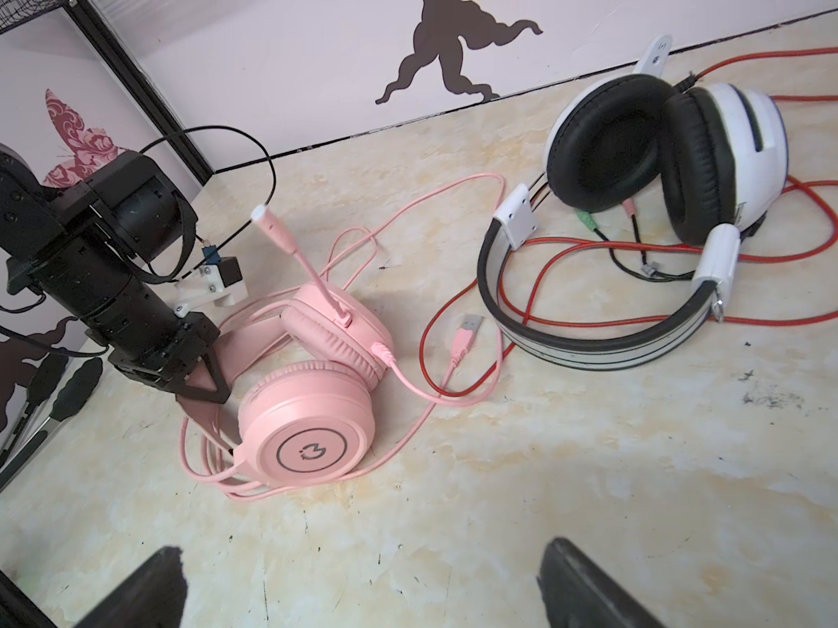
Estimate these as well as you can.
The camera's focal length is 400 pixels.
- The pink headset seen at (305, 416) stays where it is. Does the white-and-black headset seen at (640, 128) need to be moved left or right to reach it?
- left
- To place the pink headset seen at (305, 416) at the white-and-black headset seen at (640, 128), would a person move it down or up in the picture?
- up
